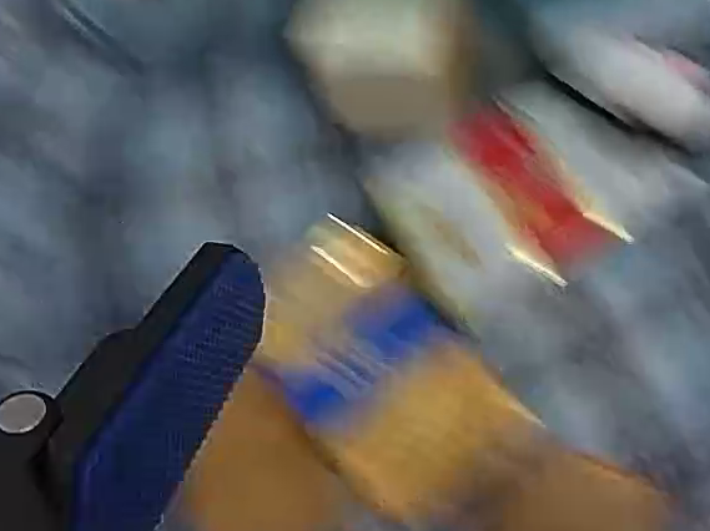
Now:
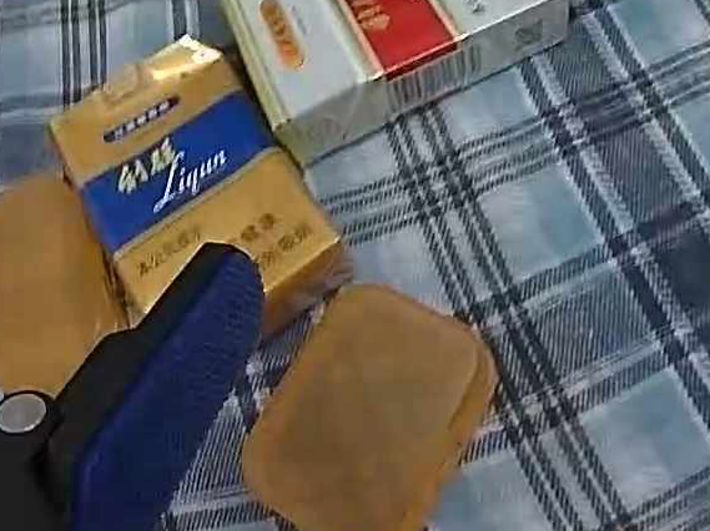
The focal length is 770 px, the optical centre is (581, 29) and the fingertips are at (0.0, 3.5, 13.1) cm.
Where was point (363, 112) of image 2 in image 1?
[524, 295]
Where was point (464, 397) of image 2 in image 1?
[640, 526]
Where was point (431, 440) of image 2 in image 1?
out of view
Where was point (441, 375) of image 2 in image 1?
[621, 513]
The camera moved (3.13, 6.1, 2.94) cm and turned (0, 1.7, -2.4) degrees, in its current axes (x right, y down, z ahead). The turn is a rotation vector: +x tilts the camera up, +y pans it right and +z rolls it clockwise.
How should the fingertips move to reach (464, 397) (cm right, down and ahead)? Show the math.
In image 1: (640, 526)
Lens distortion: too large to triangulate
Depth: about 15.2 cm
Right of the camera: about -2.5 cm
Down from the camera: about 8.0 cm
Offset = (right, down, depth) - fingertips = (-2.5, 8.0, 15.2) - (0.0, 3.5, 13.1) = (-2.5, 4.5, 2.1) cm
If I closed now, would that point be between the fingertips? no
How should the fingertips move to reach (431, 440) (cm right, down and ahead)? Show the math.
In image 1: out of view, so can't triangulate
Depth: about 14.5 cm
Right of the camera: about -3.2 cm
Down from the camera: about 8.8 cm
Offset = (right, down, depth) - fingertips = (-3.2, 8.8, 14.5) - (0.0, 3.5, 13.1) = (-3.2, 5.3, 1.4) cm
If I closed now, would that point be between the fingertips? no
